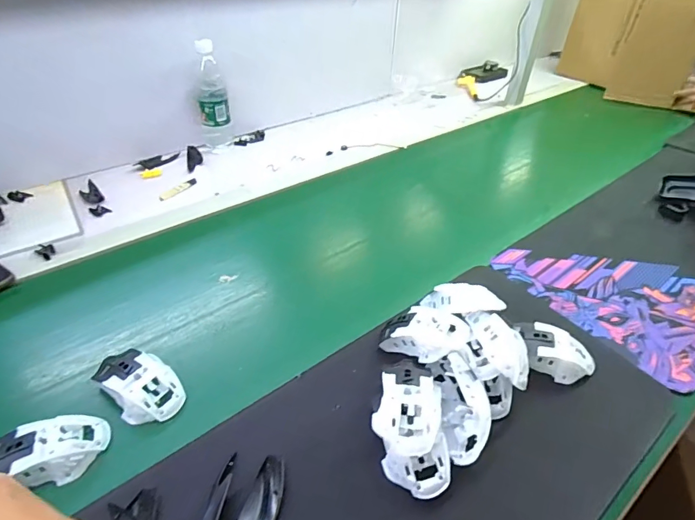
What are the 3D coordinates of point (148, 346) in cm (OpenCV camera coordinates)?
(-25.4, 11.1, 54.2)

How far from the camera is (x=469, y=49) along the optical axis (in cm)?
137.3

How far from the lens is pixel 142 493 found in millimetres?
385

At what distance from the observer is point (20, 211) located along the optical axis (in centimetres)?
75.1

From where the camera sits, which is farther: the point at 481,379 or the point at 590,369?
the point at 590,369

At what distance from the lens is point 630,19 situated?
1.243 m

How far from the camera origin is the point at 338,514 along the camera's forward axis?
415 mm

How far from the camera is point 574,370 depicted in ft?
1.678

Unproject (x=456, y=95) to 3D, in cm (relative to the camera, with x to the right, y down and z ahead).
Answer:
(33.0, -49.7, 128.2)

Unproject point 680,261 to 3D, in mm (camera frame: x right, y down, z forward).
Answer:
(570, 2, 727)

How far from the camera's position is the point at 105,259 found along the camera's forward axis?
672 millimetres

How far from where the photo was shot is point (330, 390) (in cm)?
49.0

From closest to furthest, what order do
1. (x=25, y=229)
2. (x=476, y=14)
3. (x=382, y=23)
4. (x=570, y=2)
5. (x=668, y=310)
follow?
(x=668, y=310) → (x=25, y=229) → (x=382, y=23) → (x=476, y=14) → (x=570, y=2)

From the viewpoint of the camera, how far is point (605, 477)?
0.430m

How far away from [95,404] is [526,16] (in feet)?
4.186

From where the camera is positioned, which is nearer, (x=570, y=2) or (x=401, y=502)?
(x=401, y=502)

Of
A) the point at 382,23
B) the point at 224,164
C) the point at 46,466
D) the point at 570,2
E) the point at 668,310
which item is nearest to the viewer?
the point at 46,466

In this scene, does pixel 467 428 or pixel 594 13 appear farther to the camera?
pixel 594 13

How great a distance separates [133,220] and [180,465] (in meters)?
0.485

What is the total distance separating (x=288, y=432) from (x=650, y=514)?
869mm

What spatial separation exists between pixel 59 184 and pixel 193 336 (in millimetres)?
501

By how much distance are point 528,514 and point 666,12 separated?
134.7 cm

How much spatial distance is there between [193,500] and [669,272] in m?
0.732
